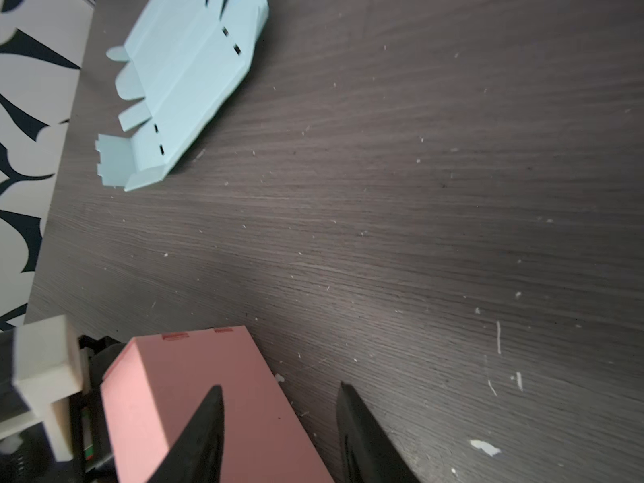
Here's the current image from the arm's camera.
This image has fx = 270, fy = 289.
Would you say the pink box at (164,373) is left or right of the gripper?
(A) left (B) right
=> A
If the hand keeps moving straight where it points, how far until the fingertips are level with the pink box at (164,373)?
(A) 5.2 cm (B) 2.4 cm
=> A
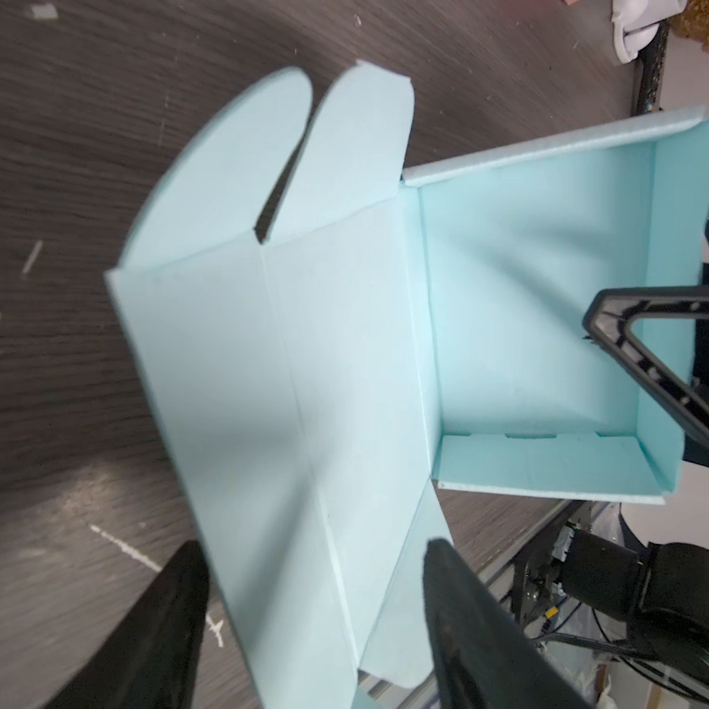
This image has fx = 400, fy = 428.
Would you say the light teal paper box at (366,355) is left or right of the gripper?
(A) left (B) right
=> B
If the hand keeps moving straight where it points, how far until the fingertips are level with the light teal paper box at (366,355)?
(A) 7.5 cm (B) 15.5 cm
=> A
